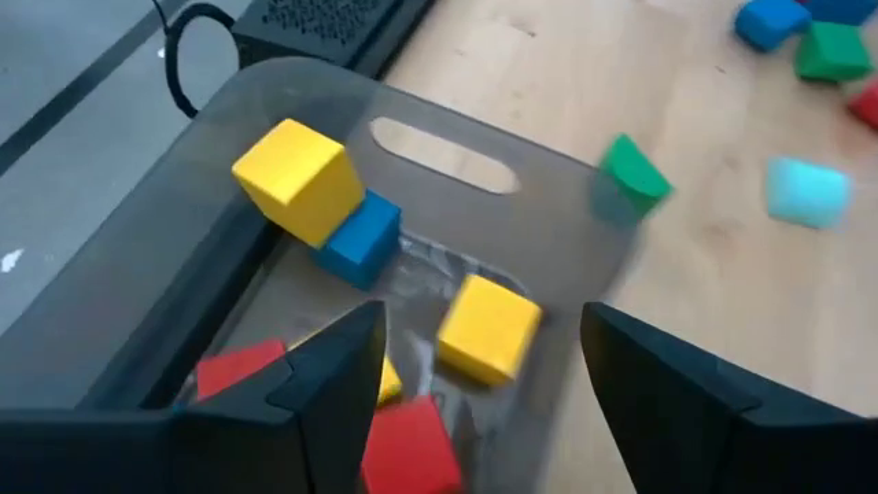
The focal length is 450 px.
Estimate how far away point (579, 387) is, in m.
0.192
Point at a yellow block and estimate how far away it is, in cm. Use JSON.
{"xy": [294, 172], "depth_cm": 15.0}
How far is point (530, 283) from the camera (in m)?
0.210
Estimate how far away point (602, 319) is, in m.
0.094
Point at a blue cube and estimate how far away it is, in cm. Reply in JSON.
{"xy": [354, 254], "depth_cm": 17.4}
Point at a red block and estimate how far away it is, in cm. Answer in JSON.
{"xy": [224, 369], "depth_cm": 15.0}
